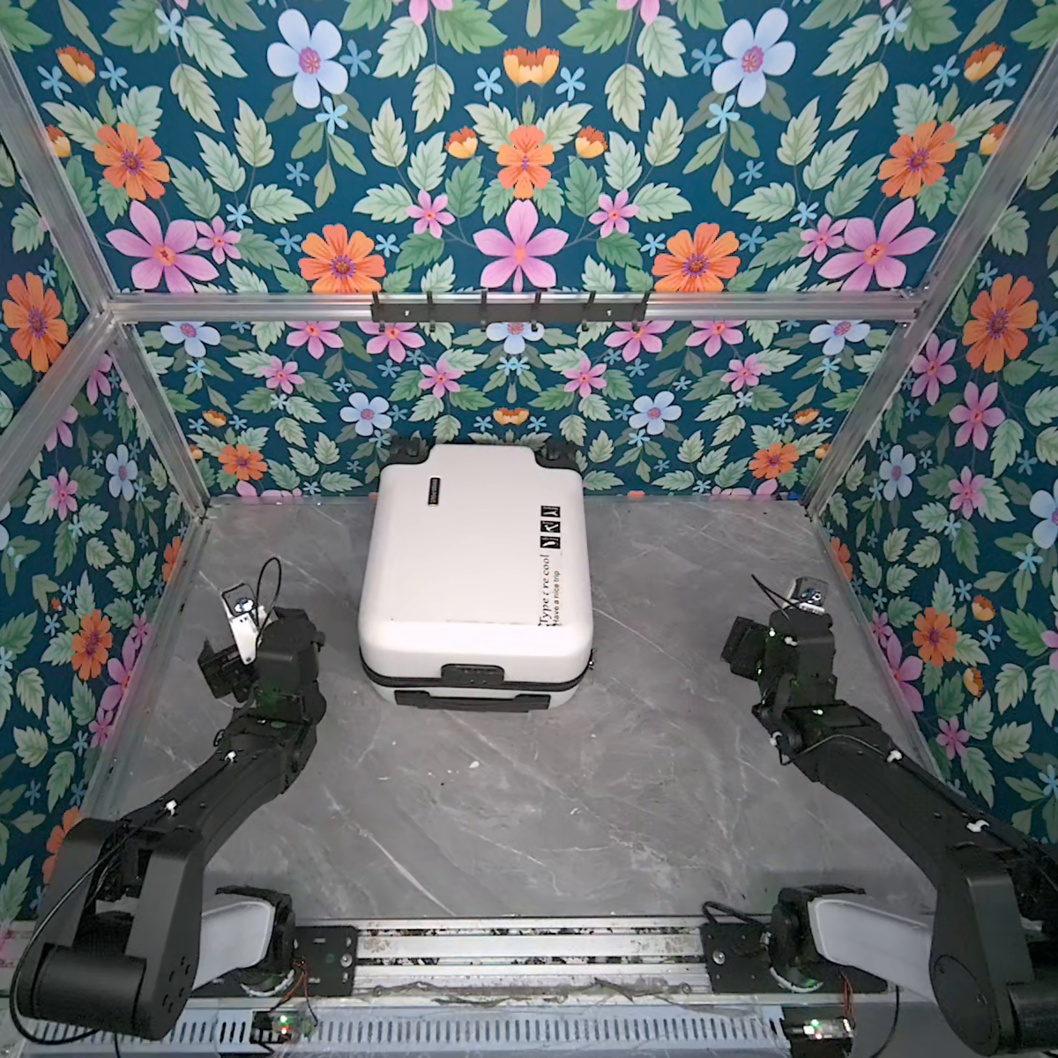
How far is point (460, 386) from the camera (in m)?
1.08
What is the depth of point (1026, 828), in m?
0.80
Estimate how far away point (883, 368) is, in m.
1.02
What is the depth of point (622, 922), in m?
0.79
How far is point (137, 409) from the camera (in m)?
1.06
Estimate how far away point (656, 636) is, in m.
1.03
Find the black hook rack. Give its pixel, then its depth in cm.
(428, 311), 93.3 cm
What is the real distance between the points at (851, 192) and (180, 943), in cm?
108.4
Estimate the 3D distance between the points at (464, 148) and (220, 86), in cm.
28.8
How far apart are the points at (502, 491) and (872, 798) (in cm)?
56.8
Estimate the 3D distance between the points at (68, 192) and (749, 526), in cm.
116.6
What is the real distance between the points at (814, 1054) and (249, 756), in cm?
69.1
